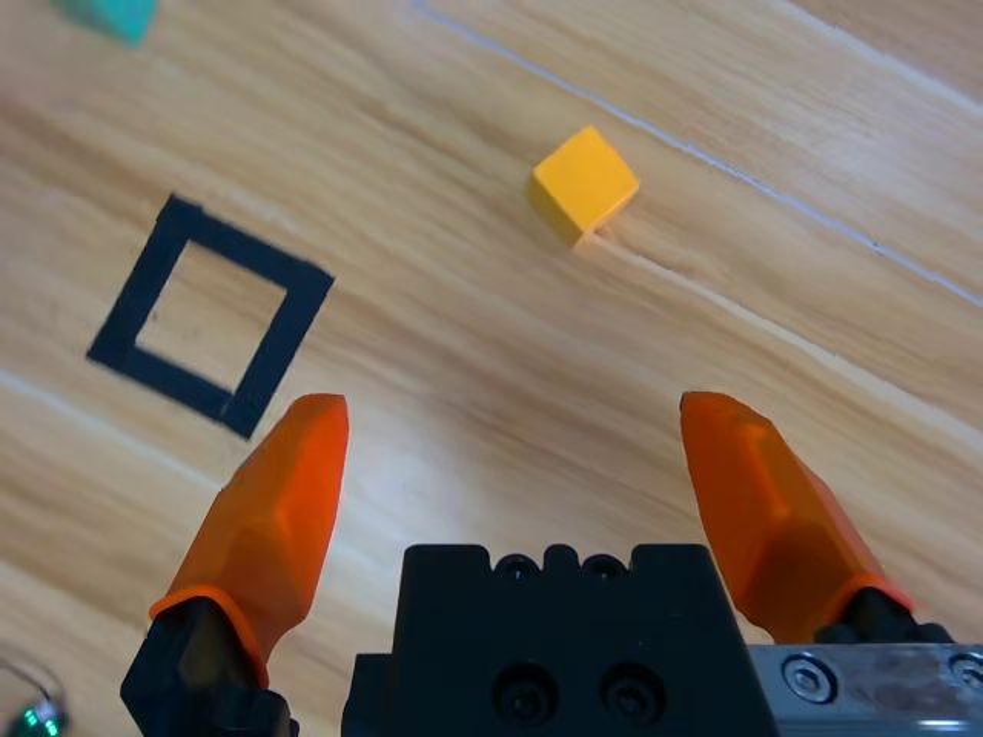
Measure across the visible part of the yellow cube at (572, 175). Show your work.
True span ≈ 4.1 cm
Opposite edges: (554, 153), (608, 218)
Apparent span = √((608 − 554)² + (218 − 153)²) = 85 px
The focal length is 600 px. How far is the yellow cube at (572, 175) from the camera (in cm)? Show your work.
Distance = focal length × true span / apparent span = 600 × 4.1 / 85 = 28.9 cm
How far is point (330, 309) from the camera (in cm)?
33.1
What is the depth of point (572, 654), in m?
0.068
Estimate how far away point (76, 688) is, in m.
0.324
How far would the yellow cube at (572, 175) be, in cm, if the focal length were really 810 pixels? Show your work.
Distance = focal length × true span / apparent span = 810 × 4.1 / 85 = 39.1 cm
